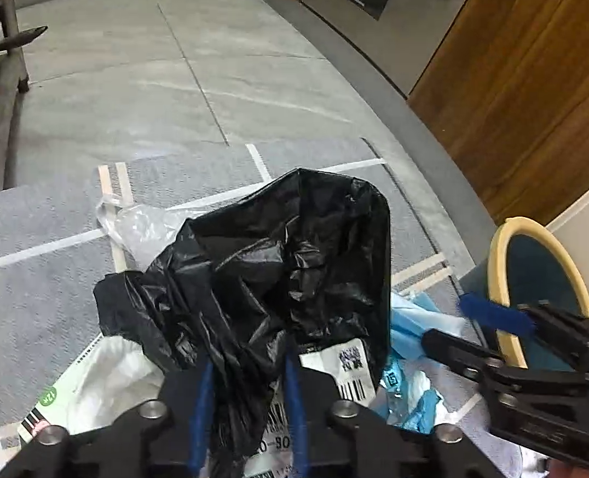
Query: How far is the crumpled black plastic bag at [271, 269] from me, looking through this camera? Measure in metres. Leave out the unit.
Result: 0.117
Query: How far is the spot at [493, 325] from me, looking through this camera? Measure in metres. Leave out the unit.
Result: 0.194
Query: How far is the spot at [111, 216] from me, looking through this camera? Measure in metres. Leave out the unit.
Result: 0.223
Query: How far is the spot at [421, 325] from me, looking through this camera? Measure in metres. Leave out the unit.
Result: 0.197
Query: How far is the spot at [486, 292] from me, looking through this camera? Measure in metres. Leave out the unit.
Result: 0.305
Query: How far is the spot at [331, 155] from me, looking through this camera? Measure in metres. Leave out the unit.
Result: 0.329
